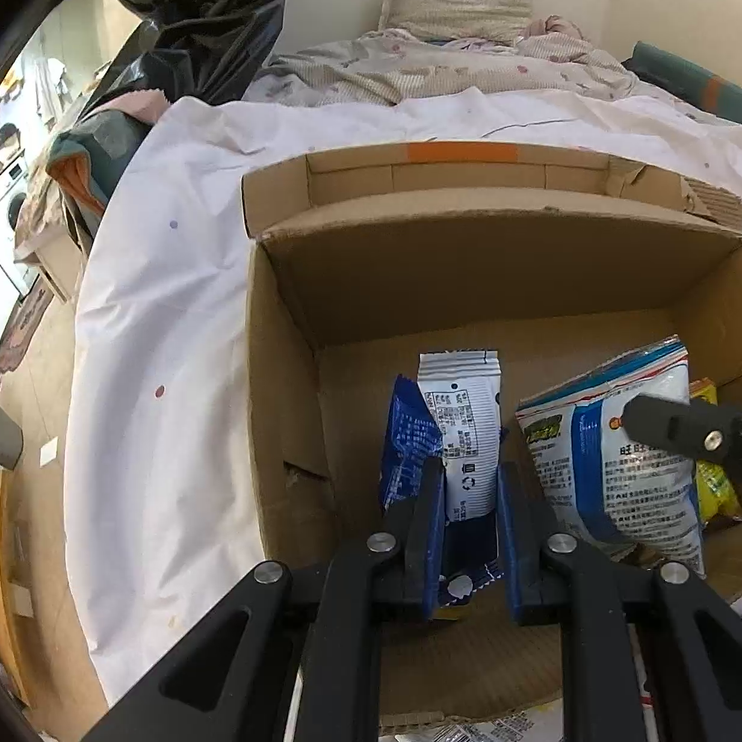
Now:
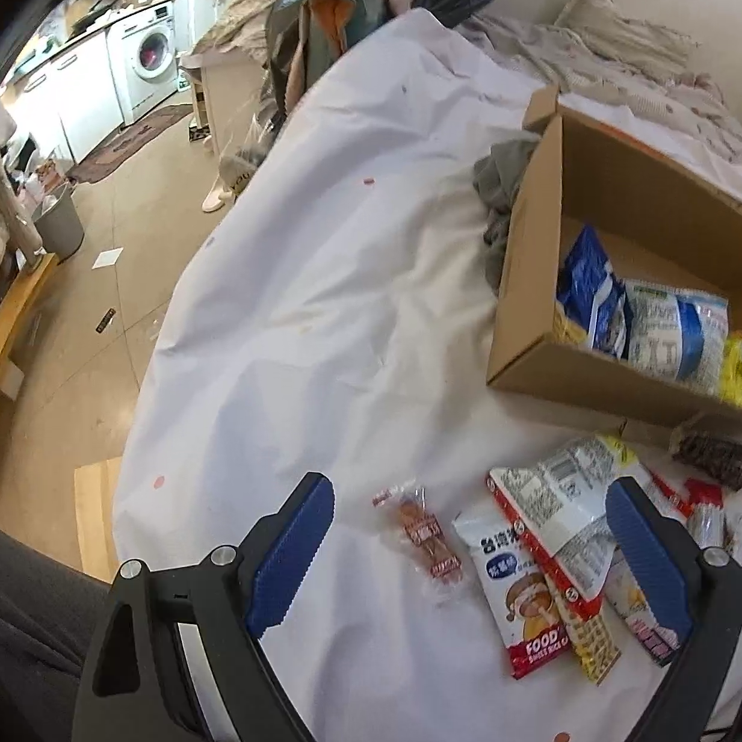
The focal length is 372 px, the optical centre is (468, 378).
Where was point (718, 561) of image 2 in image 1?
on the gripper
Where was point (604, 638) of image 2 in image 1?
out of view
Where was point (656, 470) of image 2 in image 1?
hidden
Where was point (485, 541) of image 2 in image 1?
out of view
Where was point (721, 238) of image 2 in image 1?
[632, 260]
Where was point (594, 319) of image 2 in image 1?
hidden
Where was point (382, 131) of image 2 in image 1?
[156, 306]
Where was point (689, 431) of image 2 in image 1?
hidden
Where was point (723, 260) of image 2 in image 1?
[644, 281]
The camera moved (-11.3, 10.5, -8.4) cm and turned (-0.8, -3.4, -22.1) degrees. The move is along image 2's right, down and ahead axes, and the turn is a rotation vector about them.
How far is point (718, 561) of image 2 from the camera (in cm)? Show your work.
Same point in image 1: it moves with the camera, so can't triangulate
Estimated depth ≈ 6.2 cm
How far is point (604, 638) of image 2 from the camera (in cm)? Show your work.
Same point in image 1: out of view, so can't triangulate
Estimated depth ≈ 17.1 cm
